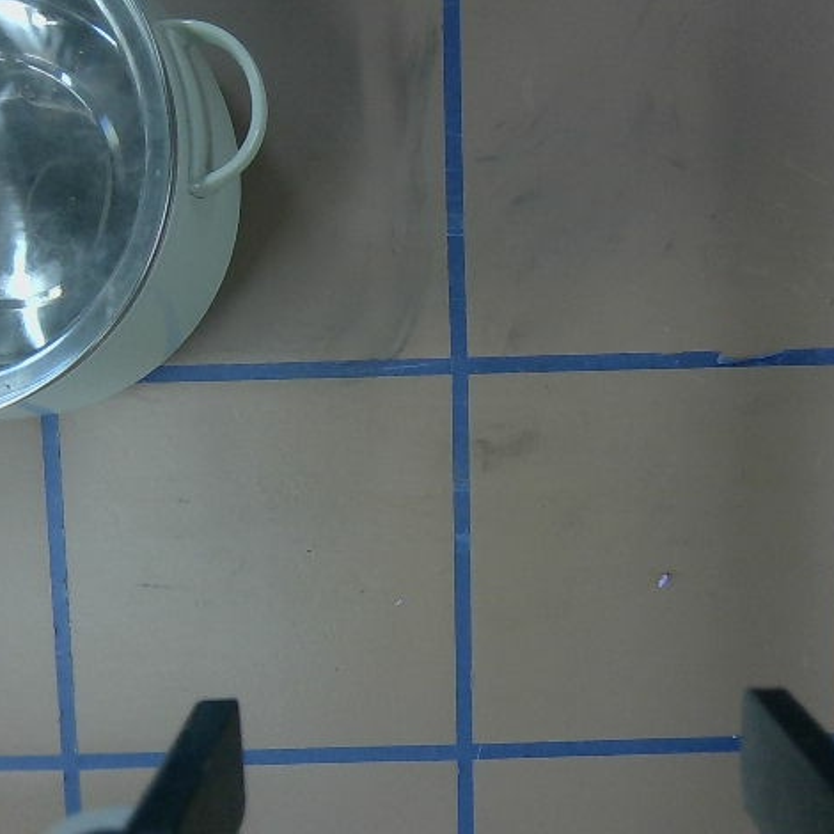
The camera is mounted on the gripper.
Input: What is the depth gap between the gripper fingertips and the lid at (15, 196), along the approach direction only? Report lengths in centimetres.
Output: About 25.9 cm along the axis.
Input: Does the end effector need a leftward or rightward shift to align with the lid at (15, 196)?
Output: left
